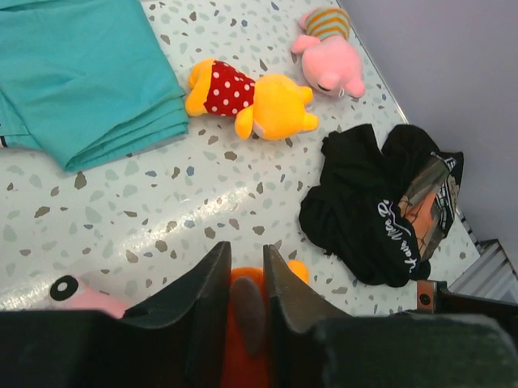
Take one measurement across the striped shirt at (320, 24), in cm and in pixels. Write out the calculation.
Physical span ≈ 8.3 cm
Edge pixels: (305, 24), (349, 24)
Span in pixels = 349 - 305 = 44 px
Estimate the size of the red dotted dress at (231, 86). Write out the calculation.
Physical span ≈ 6.8 cm
Edge pixels: (226, 115), (235, 70)
Span in pixels = sqrt((235 - 226)^2 + (115 - 70)^2) = 46 px
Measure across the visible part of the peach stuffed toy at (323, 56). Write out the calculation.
Physical span ≈ 10.2 cm
Edge pixels: (302, 63), (355, 48)
Span in pixels = sqrt((355 - 302)^2 + (63 - 48)^2) = 55 px
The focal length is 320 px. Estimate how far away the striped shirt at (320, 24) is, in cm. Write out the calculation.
Distance = focal length * physical span / span in pixels = 320 * 8.3 / 44 = 60.4 cm
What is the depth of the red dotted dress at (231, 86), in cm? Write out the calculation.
Distance = focal length * physical span / span in pixels = 320 * 6.8 / 46 = 47.3 cm
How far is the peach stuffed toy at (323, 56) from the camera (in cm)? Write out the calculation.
Distance = focal length * physical span / span in pixels = 320 * 10.2 / 55 = 59.3 cm
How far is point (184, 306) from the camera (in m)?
0.074
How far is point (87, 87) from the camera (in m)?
0.405
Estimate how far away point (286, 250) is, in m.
0.508
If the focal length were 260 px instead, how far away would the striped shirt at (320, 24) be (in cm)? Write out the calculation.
Distance = focal length * physical span / span in pixels = 260 * 8.3 / 44 = 49.0 cm
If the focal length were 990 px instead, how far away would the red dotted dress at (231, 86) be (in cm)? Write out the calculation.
Distance = focal length * physical span / span in pixels = 990 * 6.8 / 46 = 146.3 cm
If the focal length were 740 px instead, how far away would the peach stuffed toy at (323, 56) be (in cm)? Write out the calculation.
Distance = focal length * physical span / span in pixels = 740 * 10.2 / 55 = 137.2 cm
